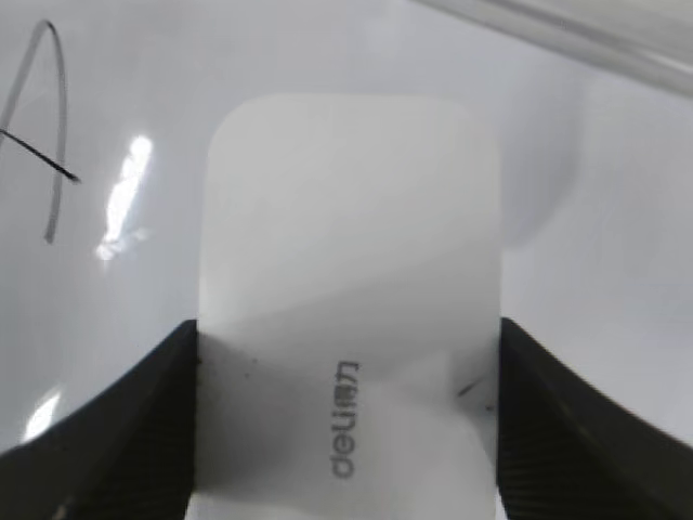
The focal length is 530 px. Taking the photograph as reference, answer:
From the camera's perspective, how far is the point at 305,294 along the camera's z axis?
0.107 m

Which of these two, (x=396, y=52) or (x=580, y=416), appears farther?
(x=396, y=52)

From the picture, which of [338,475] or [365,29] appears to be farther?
[365,29]

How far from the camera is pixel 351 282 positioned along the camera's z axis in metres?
0.107

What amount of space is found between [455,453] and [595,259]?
16.7cm

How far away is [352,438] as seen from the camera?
10.5cm

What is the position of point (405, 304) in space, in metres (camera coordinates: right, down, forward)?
(0.011, 0.013, 0.107)

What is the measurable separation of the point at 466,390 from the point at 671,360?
0.616 feet

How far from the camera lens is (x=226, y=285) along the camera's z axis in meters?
0.108

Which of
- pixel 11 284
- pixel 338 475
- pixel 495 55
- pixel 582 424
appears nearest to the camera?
pixel 582 424

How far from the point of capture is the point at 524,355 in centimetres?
9.6

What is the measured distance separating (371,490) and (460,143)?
71 millimetres

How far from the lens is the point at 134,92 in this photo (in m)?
0.251

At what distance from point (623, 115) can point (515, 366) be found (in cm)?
17.5

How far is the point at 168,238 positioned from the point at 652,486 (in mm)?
239

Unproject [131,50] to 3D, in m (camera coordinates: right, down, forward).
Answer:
(-0.101, -0.088, 0.248)

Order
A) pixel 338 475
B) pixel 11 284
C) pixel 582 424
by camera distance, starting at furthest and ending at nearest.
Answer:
pixel 11 284
pixel 338 475
pixel 582 424

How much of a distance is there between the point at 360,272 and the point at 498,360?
1.29 inches

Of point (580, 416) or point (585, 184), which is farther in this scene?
point (585, 184)

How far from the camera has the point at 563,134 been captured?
23.1 cm

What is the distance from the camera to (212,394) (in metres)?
0.107

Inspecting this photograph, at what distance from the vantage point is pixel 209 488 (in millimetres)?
106

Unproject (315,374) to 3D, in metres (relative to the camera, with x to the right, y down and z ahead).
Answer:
(-0.007, 0.027, 0.106)
